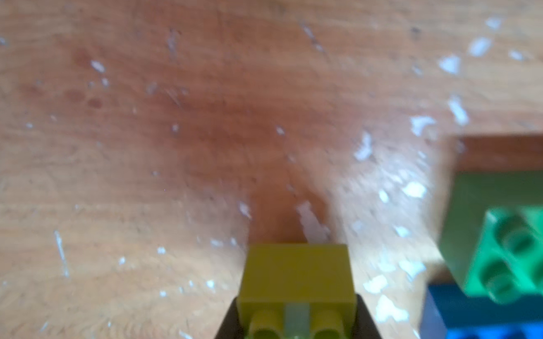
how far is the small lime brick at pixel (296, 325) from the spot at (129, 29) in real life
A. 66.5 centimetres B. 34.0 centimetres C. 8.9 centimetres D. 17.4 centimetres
C
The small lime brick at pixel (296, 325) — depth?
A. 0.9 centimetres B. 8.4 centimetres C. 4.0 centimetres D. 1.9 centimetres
B
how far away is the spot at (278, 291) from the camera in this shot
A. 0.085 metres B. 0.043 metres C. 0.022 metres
A
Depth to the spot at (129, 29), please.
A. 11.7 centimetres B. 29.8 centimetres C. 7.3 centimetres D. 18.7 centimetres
C
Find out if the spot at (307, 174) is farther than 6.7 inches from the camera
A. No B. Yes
A
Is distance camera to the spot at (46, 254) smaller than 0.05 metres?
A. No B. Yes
A
